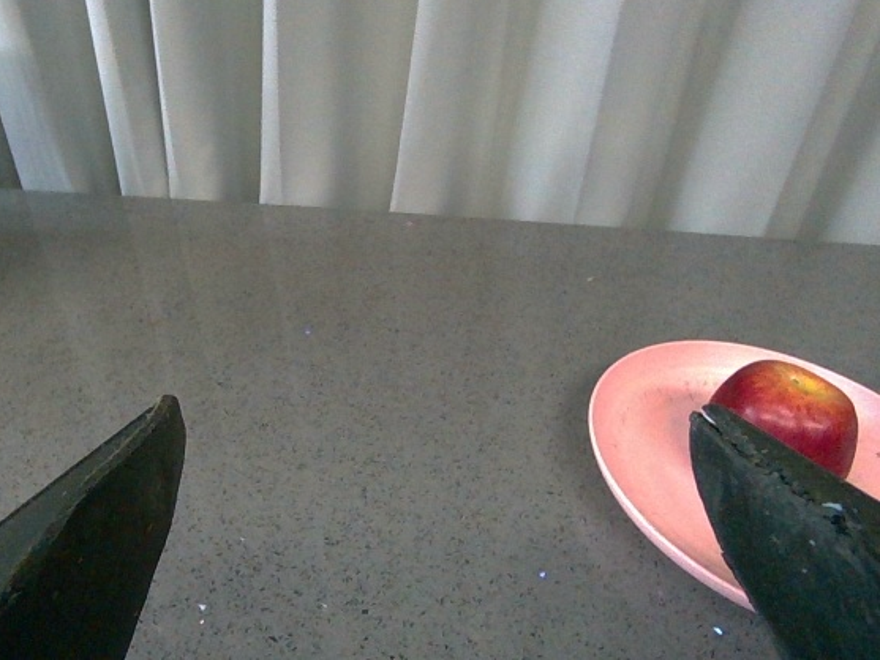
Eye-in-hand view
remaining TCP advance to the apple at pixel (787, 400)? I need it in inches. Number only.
7.8
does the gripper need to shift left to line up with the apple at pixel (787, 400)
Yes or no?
No
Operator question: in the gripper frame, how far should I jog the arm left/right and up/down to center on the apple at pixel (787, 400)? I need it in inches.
8.9 to the right and 6.4 down
